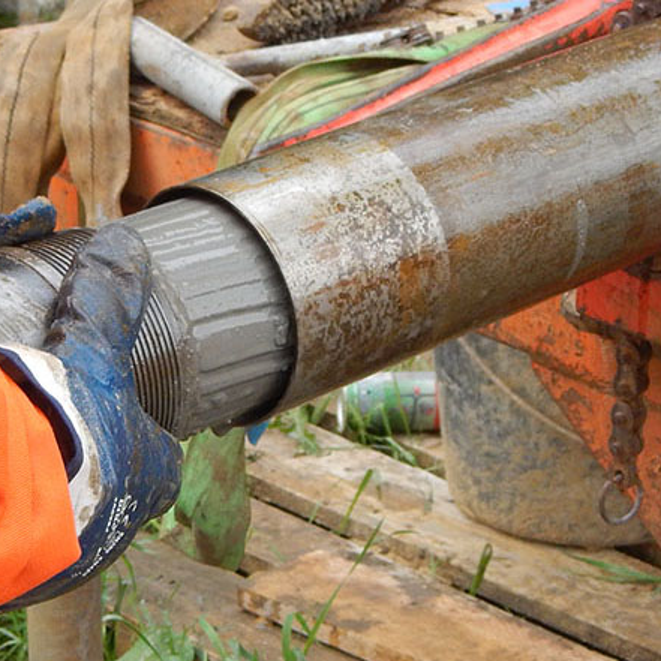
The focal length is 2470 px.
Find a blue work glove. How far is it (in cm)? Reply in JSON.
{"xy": [98, 405], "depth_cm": 125.3}
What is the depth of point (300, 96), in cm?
183.8
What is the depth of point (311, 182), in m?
1.37
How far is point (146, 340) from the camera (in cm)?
132.4
